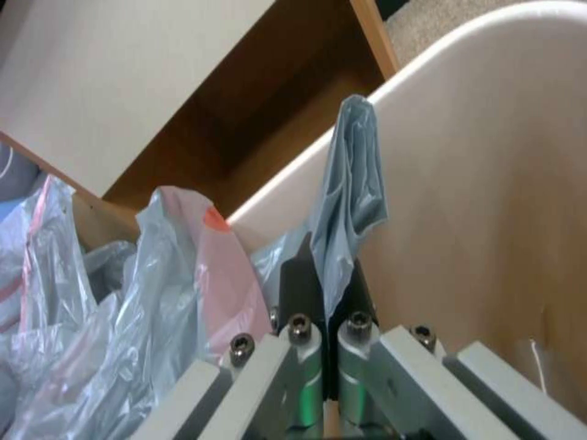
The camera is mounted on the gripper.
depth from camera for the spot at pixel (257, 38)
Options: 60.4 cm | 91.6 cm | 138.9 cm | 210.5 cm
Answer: 60.4 cm
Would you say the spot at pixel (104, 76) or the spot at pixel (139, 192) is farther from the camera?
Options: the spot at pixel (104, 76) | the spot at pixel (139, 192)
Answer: the spot at pixel (139, 192)
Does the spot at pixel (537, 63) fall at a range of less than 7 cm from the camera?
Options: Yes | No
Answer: No
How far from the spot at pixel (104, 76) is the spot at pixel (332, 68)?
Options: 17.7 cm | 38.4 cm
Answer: 38.4 cm
